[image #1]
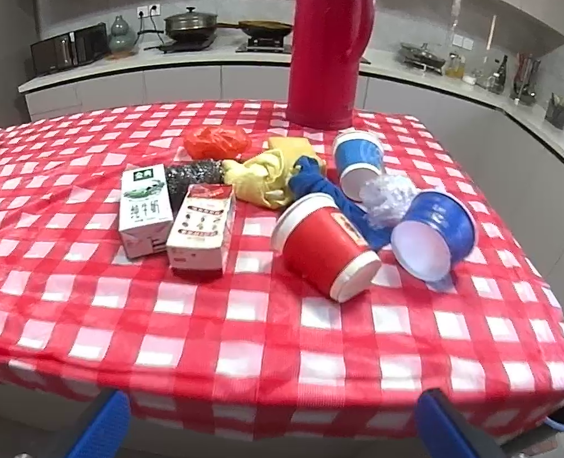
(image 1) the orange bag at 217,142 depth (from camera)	427 mm.
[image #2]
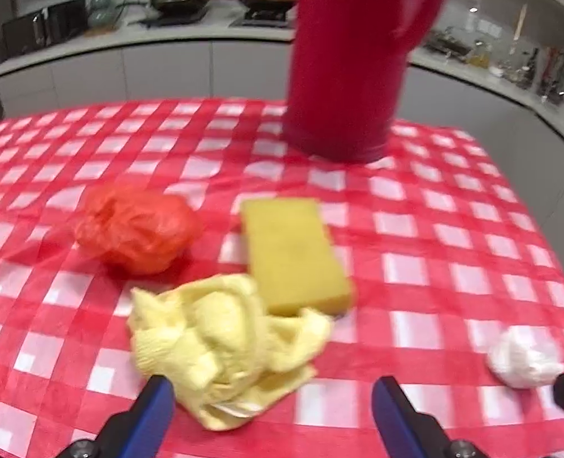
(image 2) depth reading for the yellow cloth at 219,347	146 mm.
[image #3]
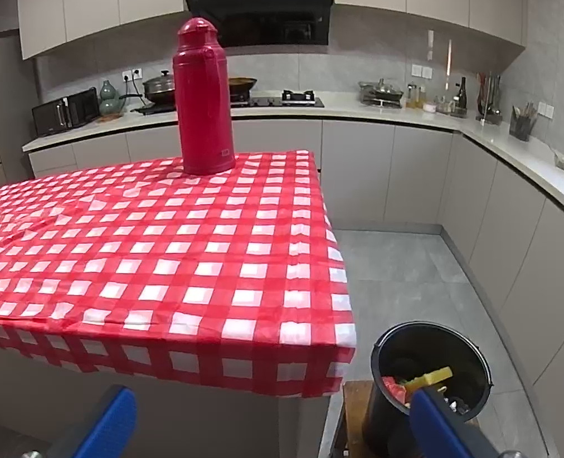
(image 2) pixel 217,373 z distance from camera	141 mm.
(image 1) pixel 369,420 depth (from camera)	230 mm.
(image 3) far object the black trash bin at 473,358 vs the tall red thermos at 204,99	The tall red thermos.
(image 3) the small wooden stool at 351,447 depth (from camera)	620 mm.
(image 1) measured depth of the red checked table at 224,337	250 mm.
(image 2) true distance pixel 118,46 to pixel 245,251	1586 mm.
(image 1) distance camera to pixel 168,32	1698 mm.
